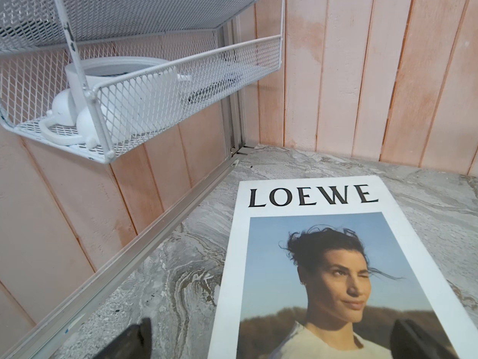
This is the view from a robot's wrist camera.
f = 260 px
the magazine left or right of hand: right
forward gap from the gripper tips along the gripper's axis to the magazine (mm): 93
